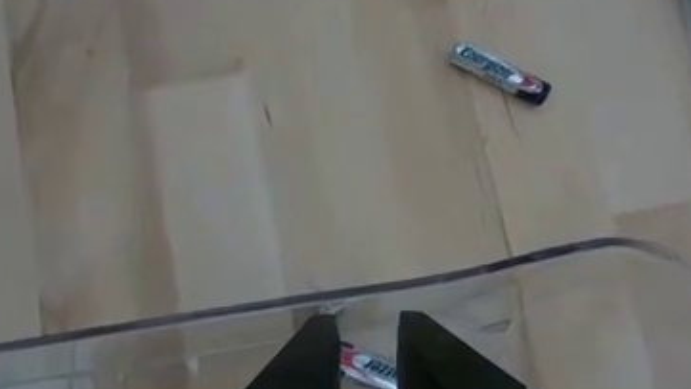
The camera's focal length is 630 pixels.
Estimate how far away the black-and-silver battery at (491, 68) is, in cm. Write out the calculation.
Real span ≈ 4.3 cm
Edge pixels: (452, 48), (546, 97)
Apparent span = √((546 - 452)² + (97 - 48)²) = 106 px
Distance from the camera = focal length · real span / apparent span = 630 · 4.3 / 106 = 25.6 cm
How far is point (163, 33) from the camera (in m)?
0.256
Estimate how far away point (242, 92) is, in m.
0.254
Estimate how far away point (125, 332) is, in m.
0.232
